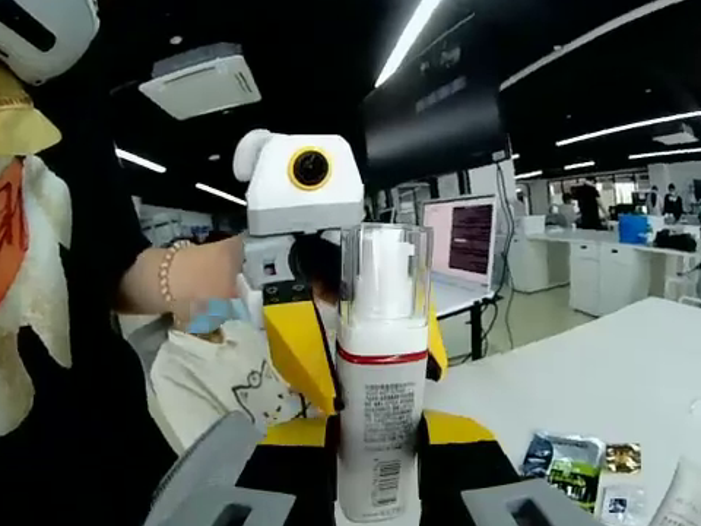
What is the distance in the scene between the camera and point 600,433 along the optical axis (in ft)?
0.953

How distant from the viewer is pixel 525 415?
1.314 feet

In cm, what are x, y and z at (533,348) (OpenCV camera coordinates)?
(43.5, 20.2, 62.5)

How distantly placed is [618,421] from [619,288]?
240.4 centimetres

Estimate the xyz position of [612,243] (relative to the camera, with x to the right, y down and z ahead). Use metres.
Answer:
(2.207, -0.205, 1.928)

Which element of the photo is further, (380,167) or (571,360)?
(380,167)

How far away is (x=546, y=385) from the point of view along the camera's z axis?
0.467 metres

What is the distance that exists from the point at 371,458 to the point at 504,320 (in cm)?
300.9

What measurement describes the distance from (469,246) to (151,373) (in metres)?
0.849

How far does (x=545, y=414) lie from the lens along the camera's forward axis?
0.386 m

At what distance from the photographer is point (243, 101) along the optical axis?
2.637m

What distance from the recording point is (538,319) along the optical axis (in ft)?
8.202

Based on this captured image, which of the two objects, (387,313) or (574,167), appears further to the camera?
(574,167)

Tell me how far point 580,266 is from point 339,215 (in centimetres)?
304.0

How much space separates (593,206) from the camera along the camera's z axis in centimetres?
316.3

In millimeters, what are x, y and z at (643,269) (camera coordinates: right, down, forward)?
(2374, 14, 1677)

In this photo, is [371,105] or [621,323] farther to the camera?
[371,105]

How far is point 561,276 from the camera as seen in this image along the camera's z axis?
3.177 meters

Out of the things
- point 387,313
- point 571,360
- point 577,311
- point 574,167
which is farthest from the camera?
point 574,167

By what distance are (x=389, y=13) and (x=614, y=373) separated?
2.704 metres

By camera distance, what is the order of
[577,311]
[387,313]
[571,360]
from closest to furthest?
[387,313] < [571,360] < [577,311]

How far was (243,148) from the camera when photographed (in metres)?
0.194

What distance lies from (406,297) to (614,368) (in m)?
0.653
